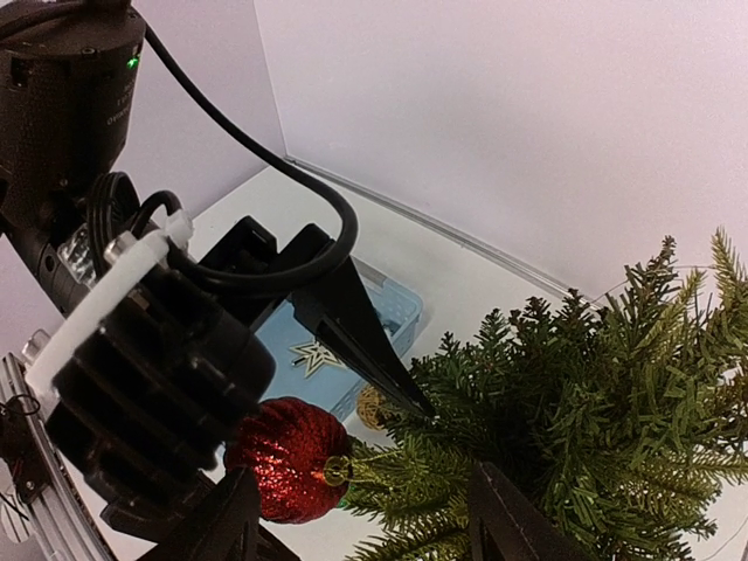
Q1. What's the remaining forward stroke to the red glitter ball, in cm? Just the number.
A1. 4.2

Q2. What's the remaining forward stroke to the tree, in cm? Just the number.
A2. 2.9

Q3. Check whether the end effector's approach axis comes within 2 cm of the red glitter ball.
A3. No

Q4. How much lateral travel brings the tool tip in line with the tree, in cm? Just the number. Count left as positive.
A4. -9.1

